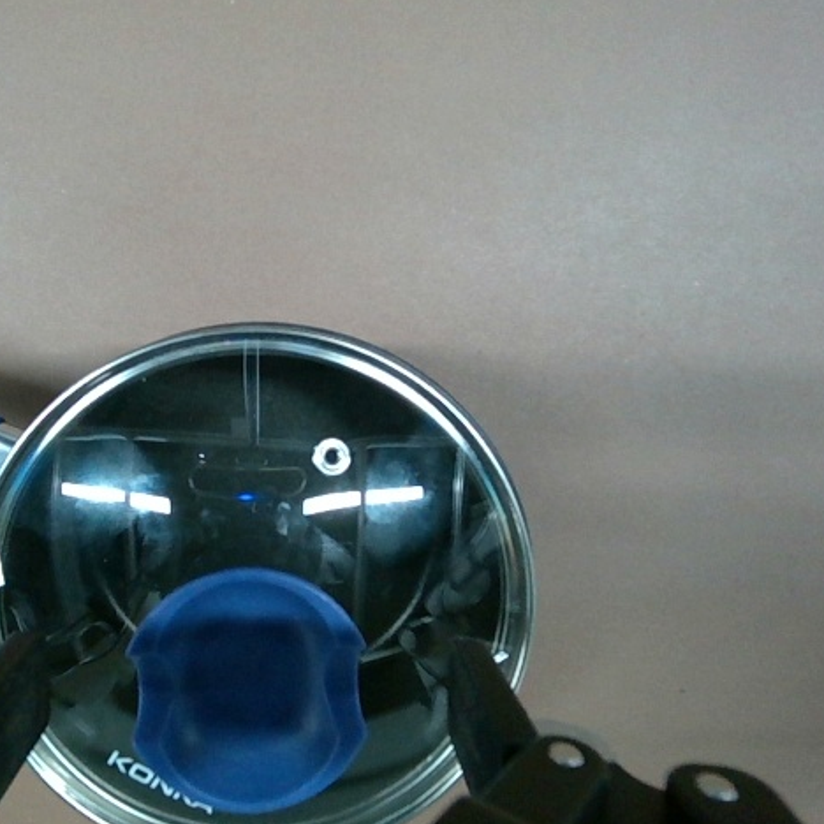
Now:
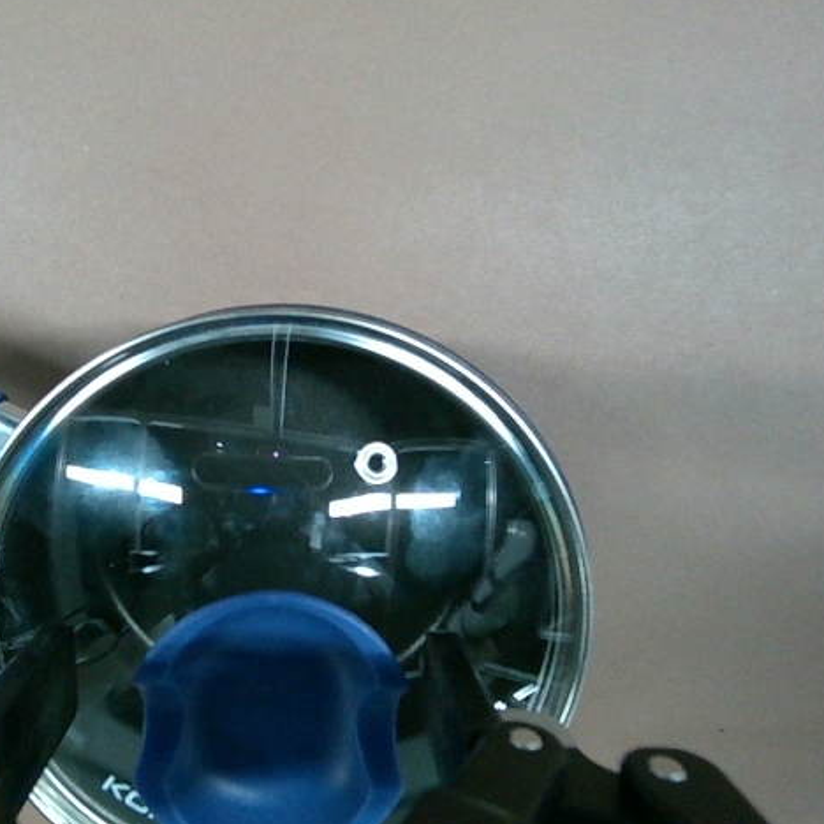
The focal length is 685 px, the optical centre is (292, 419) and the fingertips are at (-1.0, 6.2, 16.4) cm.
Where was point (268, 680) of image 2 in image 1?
[244, 648]
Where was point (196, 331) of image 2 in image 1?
[169, 350]
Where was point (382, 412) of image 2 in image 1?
[346, 416]
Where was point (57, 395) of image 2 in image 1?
[48, 414]
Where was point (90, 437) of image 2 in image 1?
[80, 449]
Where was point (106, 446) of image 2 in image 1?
[94, 456]
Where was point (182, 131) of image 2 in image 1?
[150, 170]
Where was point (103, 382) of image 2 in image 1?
[88, 401]
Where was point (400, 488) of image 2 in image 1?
[365, 483]
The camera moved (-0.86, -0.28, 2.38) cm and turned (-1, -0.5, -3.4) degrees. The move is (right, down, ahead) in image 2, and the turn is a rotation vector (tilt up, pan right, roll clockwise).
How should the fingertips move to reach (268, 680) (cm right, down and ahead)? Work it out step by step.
Same point in image 1: (244, 648)
Lens distortion: small
With the camera's turn undone = (244, 648) rotated by (1, 0.5, 3.4) degrees = (237, 632)
Disparity in y = 632 − 680 = -48 px
Pixels from centre = 632 − 419 = 213 px
Depth = (focal length × move down − pixels from centre × move ahead) / disparity = (685 × (-0.28) − 213 × 2.38) / (-48) = (-191.8 − 506.94) / (-48) = -698.74 / (-48) = 14.6 cm
Right of the camera = (x − centre x) × depth / focal length = (268 − 292) × 14.6 / 685 = -0.5 cm
Down from the camera = (y − centre y) × depth / focal length = (680 − 419) × 14.6 / 685 = 5.6 cm
Offset = (right, down, depth) − fingertips = (-0.5, 5.6, 14.6) − (-1.0, 6.2, 16.4) = (0.5, -0.6, -1.8) cm
Between the fingers? yes
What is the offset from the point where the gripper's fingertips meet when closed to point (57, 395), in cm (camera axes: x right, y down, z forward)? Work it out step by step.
Same point in image 1: (48, 414)
Lens distortion: small
With the camera's turn undone = (48, 414) rotated by (1, 0.5, 3.4) degrees = (56, 388)
Disparity in y = 388 − 395 = -7 px, too small to triangulate
Depth ≈ 17.3 cm
Right of the camera = (x − centre x) × depth / focal length = (57 − 292) × 17.3 / 685 = -5.9 cm
Down from the camera = (y − centre y) × depth / focal length = (395 − 419) × 17.3 / 685 = -0.6 cm
Offset = (right, down, depth) − fingertips = (-5.9, -0.6, 17.3) − (-1.0, 6.2, 16.4) = (-4.9, -6.8, 0.9) cm
Between the fingers? no
